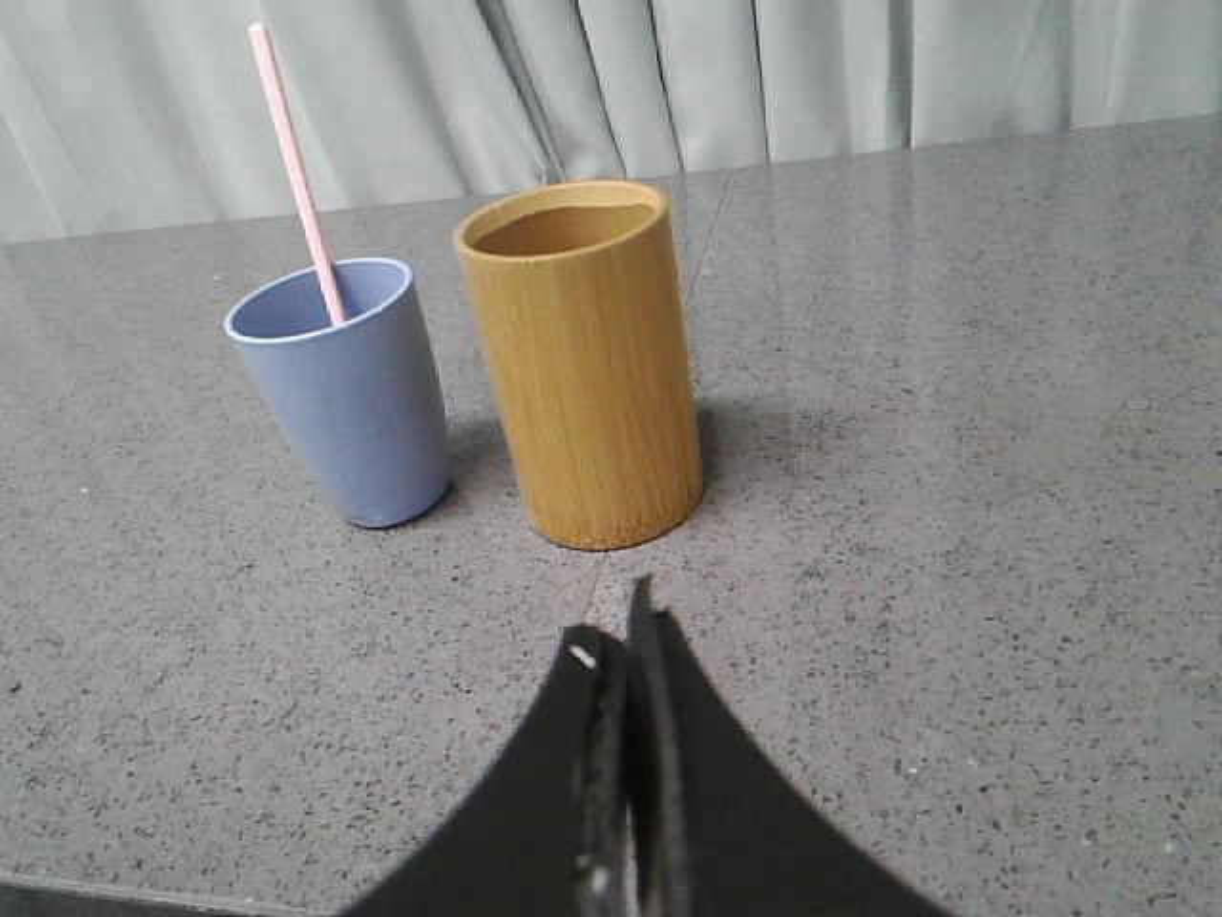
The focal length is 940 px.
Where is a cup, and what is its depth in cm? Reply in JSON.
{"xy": [350, 390], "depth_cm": 37.9}
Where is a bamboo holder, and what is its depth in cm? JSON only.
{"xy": [566, 262], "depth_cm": 31.9}
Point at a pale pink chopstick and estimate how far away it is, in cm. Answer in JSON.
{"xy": [260, 39], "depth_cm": 36.1}
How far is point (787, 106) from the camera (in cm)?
74.1
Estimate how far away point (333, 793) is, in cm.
31.0
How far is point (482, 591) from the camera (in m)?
0.38
